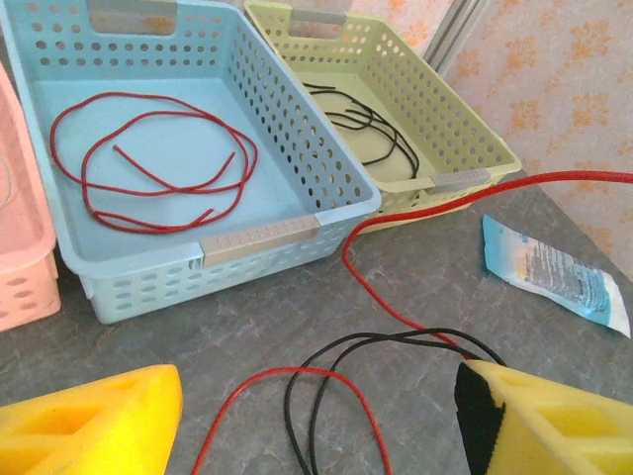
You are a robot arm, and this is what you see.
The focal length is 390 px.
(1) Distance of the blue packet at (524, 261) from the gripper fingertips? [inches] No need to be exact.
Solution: approx 16 inches
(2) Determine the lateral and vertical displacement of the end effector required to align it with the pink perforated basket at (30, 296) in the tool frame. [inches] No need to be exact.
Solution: Shift 6 inches to the left and 2 inches down.
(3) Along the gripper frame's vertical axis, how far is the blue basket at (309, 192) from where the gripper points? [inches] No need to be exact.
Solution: In the gripper's frame, the vertical correction needed to align with the blue basket at (309, 192) is 2 inches down.
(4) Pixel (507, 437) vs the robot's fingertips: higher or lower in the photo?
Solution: Pixel (507, 437) is lower in the photo.
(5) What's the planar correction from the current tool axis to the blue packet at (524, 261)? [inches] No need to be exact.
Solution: In gripper coordinates, pointing the fingers straight at the blue packet at (524, 261) calls for a shift of 9 inches to the right and 5 inches down.
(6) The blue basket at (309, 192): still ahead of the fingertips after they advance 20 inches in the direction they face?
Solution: No
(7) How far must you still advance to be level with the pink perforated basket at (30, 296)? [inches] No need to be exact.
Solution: Estimated 4 inches.
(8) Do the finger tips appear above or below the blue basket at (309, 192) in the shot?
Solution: In the shot, the finger tips are below the blue basket at (309, 192).
